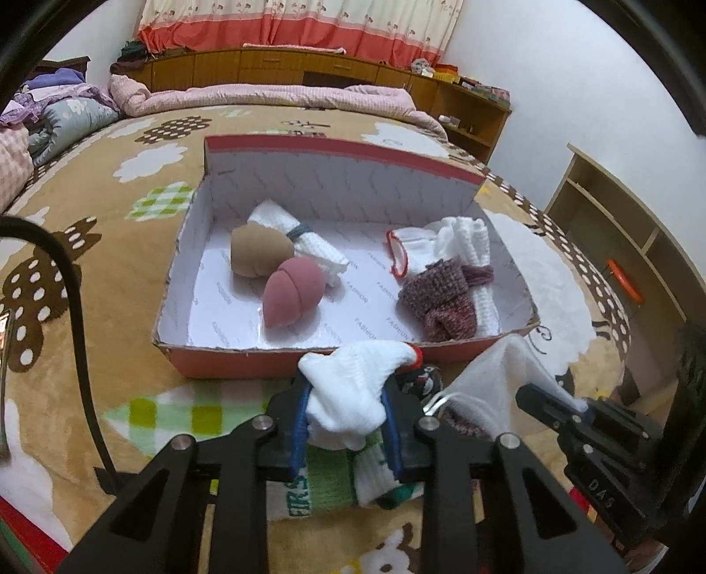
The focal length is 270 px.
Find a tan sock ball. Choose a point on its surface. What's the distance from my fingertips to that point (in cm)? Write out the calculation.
Where the fingertips would meet: pixel (341, 372), depth ≈ 13.1 cm
Tan sock ball: pixel (260, 251), depth ≈ 18.2 cm
Ahead = object depth - fingertip depth = 18.2 - 13.1 = 5.1 cm
Right of the fingertips ≈ -5.6 cm
Down from the fingertips ≈ -7.0 cm
Straight-line distance = √(ahead² + right² + down²) = √(5.1² + (-5.6)² + (-7.0)²) = 10.3 cm
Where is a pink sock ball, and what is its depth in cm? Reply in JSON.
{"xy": [293, 298], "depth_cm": 16.9}
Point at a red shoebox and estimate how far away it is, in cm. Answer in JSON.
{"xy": [247, 360], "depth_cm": 13.4}
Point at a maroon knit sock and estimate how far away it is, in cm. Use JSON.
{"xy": [437, 298], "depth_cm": 18.7}
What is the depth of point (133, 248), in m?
0.20
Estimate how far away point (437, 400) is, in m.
0.14
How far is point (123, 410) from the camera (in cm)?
12.2
